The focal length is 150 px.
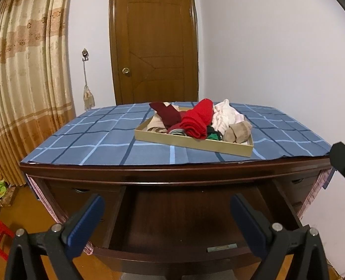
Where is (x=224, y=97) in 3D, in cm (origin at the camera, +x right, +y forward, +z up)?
(49.5, 135.2, 41.4)

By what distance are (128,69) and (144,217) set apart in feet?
4.435

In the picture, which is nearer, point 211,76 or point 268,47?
point 268,47

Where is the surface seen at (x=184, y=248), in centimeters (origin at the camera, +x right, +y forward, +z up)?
(2.9, 26.5, -23.3)

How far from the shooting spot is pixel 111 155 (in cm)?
33.5

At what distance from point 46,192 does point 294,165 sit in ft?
2.666

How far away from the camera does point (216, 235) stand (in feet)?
0.952

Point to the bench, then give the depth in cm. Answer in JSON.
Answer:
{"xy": [96, 141], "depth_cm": 41.0}

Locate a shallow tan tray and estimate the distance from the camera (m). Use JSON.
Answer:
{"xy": [190, 143], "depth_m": 0.353}

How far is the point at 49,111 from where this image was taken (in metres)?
1.039

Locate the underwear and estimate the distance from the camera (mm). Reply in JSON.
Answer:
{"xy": [196, 122], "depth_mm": 319}

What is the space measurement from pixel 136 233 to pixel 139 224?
0.029m

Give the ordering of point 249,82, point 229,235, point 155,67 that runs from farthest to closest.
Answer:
point 155,67, point 249,82, point 229,235

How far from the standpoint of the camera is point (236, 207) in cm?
9.4

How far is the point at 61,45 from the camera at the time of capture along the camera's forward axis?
2.854ft

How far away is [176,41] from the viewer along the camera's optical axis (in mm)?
1337

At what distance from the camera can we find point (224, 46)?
1159 millimetres

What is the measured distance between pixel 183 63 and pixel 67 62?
3.827ft

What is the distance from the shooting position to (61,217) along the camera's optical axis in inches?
18.11

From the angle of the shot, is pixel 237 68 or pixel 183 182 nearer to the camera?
pixel 183 182
